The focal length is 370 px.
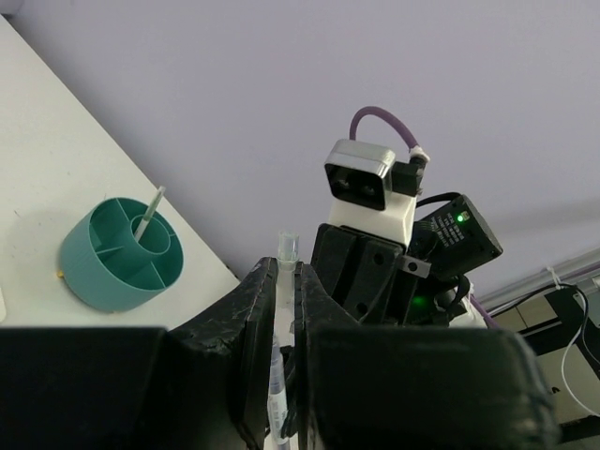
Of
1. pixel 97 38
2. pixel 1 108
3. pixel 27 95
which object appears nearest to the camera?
pixel 1 108

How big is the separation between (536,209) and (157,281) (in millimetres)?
664

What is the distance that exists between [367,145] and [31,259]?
1.540 feet

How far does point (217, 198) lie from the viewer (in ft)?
2.570

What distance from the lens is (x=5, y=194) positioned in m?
0.490

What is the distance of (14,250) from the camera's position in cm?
46.4

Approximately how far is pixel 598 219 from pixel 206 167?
74.8cm

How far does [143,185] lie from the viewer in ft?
2.371

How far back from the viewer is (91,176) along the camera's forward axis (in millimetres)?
625

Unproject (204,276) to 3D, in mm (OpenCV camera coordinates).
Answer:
(-189, 95, 733)

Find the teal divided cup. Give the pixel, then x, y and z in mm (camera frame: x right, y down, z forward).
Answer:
(122,253), at (-238, 34, 491)

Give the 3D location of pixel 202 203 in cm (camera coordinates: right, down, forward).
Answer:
(-20.9, -5.3, 79.3)

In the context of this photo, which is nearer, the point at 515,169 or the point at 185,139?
the point at 515,169

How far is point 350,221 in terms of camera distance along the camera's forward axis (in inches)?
10.31

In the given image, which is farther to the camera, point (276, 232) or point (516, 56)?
point (276, 232)

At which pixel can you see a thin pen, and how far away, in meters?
[147, 214], 0.505 meters

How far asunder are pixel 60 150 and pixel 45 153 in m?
0.028

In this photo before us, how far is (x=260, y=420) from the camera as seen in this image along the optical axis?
7.8cm

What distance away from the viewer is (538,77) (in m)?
0.579
